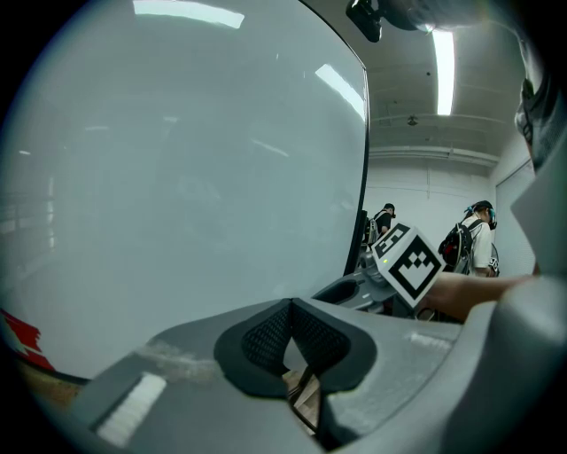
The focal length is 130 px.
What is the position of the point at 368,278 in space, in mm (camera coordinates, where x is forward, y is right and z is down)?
(164, 117, 71)

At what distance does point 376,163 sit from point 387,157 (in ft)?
0.859

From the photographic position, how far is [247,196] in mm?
139

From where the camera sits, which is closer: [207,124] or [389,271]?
[207,124]

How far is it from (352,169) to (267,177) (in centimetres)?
21.4

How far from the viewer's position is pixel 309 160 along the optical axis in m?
0.186

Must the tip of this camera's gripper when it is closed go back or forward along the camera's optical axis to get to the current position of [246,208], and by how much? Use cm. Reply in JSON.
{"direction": "forward", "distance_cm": 3.1}

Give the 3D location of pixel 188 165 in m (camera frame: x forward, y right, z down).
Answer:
(0.097, -0.086, -0.056)

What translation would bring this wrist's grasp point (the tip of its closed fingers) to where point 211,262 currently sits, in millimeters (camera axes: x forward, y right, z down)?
(15, -83, -19)

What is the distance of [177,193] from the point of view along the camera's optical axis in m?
0.096

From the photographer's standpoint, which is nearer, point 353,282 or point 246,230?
point 246,230

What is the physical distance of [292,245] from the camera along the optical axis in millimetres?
193

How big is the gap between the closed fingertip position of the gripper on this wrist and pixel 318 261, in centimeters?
14.1

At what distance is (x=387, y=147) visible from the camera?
1955 mm

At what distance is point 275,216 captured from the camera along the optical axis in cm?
16.6

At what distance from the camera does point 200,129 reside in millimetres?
95

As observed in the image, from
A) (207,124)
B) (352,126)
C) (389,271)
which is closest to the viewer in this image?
(207,124)

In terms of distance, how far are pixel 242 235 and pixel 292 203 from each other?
0.081 m

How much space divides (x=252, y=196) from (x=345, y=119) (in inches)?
10.91

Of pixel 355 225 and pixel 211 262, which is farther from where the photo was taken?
pixel 355 225

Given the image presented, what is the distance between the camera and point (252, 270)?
157 millimetres

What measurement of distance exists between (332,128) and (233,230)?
0.248 m

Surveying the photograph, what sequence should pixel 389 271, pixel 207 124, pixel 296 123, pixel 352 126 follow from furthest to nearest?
pixel 352 126 → pixel 296 123 → pixel 389 271 → pixel 207 124

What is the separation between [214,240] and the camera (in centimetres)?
12.5

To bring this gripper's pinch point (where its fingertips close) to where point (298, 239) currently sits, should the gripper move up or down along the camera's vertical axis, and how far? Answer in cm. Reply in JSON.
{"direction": "up", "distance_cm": 3.7}

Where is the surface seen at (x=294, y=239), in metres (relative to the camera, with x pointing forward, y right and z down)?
(0.194, 0.014, 0.017)

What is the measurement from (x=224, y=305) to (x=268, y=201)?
5.36 inches
